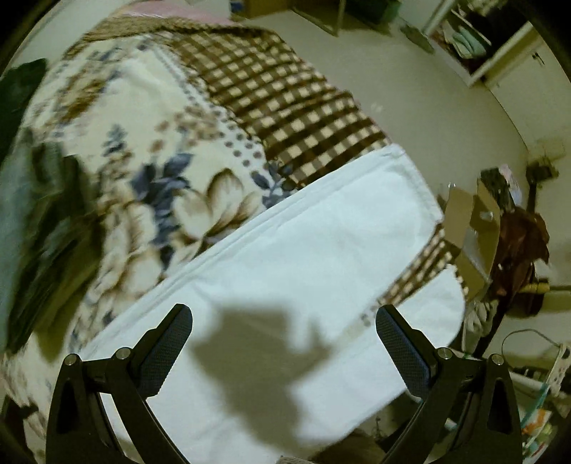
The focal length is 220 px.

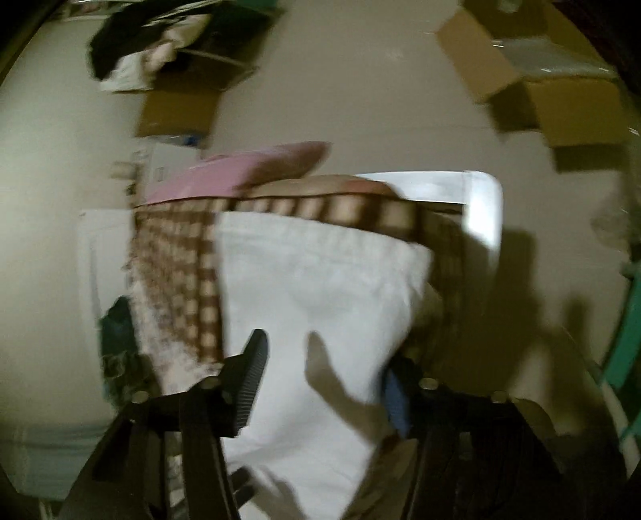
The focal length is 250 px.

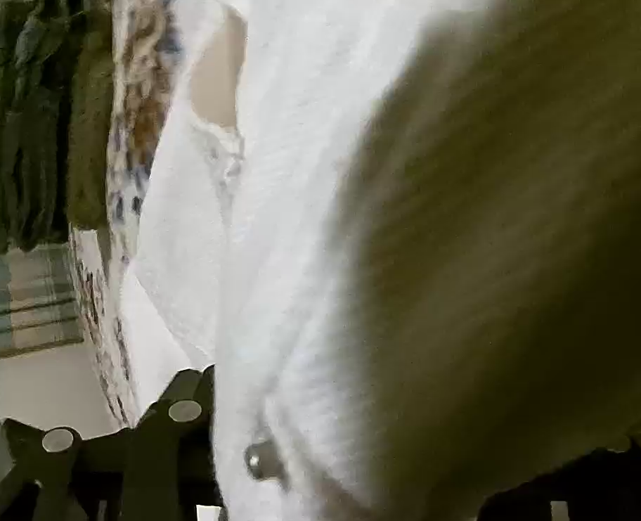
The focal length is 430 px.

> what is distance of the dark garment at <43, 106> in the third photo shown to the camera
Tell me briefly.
The depth is 415 mm.
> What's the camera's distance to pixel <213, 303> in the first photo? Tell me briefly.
243 mm or so.
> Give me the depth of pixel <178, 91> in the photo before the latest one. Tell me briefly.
I'd estimate 1166 mm.
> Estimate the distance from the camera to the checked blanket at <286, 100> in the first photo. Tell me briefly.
Roughly 257 mm.
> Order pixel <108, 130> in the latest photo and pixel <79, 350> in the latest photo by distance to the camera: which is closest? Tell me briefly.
Pretty sure it's pixel <108, 130> in the latest photo.
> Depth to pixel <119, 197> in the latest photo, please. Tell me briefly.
Looks like 446 mm.
